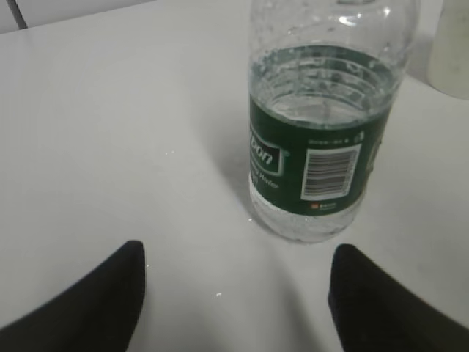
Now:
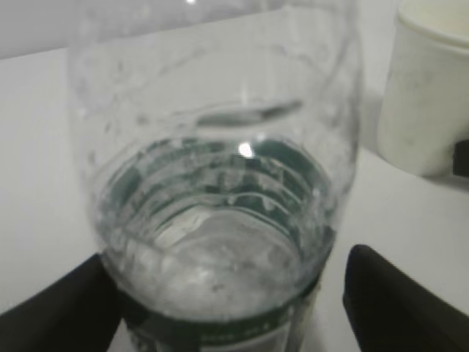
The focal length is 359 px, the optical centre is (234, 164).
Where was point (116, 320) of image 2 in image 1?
on the gripper
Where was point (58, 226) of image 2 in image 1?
[181, 129]
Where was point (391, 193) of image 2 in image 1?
[436, 111]
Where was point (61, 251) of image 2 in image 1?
[186, 143]
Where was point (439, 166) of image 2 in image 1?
out of view
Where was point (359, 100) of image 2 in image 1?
[412, 41]
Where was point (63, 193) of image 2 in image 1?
[178, 109]
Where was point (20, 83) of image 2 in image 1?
[122, 29]
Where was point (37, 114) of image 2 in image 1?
[143, 54]
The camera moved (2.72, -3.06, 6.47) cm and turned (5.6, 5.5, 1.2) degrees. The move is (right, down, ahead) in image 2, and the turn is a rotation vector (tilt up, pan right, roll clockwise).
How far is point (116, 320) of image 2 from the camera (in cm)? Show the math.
In image 1: it moves with the camera, so can't triangulate
Depth ≈ 9.6 cm
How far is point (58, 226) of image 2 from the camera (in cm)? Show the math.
In image 1: (181, 129)
Lens distortion: small
Corrected for the turn = (181, 129) rotated by (-5.6, -5.5, -1.2) degrees = (145, 165)
Disparity in x = 145 − 58 = 87 px
Pixels from centre = 145 − 234 = -89 px
Depth = (focal length × move right − pixels from centre × move ahead) ÷ disparity = (359 × 2.72 − (-89) × 6.47) ÷ 87 = (976.48 − (-575.83)) ÷ 87 = 1552.31 ÷ 87 = 17.8 cm
